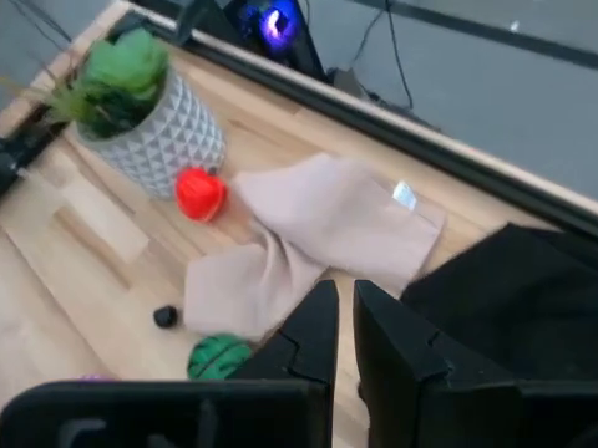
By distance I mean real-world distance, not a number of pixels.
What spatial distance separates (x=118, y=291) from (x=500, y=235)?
43.1cm

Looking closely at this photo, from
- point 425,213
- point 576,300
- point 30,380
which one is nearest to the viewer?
point 576,300

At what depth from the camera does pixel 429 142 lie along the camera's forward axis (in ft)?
1.461

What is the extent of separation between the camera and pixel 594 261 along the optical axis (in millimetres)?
341

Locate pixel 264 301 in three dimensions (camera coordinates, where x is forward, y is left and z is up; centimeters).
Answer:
(39.4, 3.3, -7.5)

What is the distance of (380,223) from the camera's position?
1.308ft

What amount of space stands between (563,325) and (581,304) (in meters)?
0.026

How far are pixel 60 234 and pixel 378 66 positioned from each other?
143.3 cm

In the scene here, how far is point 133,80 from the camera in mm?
416

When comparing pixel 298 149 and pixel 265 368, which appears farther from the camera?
pixel 298 149

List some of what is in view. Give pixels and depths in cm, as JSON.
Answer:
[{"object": "beige cloth", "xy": [314, 237], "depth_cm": 39.5}]

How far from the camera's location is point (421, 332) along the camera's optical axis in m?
0.074

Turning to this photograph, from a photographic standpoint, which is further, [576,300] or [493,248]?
[493,248]

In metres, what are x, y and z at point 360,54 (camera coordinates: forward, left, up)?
(1.723, -0.264, 0.722)

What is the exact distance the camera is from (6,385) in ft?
1.602

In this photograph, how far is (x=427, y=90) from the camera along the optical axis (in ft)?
5.014

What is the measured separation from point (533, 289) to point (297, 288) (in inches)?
8.38

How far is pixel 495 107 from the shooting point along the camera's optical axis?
1.405 m
